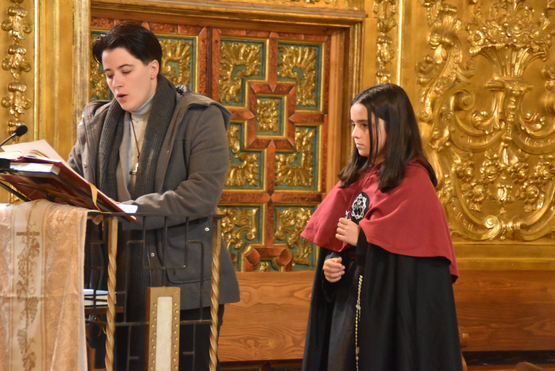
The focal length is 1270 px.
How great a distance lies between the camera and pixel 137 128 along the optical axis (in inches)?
179

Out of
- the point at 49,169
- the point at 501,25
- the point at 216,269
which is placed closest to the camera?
the point at 49,169

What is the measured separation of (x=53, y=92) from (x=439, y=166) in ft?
8.73

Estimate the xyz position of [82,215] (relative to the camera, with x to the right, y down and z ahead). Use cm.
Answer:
(-53, 8, 346)

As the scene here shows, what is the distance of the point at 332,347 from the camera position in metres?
4.72

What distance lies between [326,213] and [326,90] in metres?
3.17

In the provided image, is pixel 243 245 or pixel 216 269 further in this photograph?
pixel 243 245

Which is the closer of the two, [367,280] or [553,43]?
[367,280]

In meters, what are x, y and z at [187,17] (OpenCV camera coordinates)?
(-0.53, -0.99, 7.47)

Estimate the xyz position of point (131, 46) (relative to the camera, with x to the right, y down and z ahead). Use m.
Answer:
(-0.51, -0.48, 4.40)

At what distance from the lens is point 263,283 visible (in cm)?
718

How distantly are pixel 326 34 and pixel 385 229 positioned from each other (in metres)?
3.82

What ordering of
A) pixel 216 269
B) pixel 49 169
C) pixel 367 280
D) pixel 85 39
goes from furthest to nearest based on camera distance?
pixel 85 39 > pixel 367 280 > pixel 216 269 > pixel 49 169

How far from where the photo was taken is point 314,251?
816cm

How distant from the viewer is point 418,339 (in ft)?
14.6

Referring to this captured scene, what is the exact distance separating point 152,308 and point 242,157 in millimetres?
4397

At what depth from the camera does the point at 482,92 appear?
27.6 ft

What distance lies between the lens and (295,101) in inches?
317

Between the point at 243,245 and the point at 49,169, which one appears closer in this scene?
the point at 49,169

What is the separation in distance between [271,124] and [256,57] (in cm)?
44

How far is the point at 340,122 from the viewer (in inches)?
320

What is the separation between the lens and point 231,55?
25.6 ft

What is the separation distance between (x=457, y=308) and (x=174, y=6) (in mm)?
2630
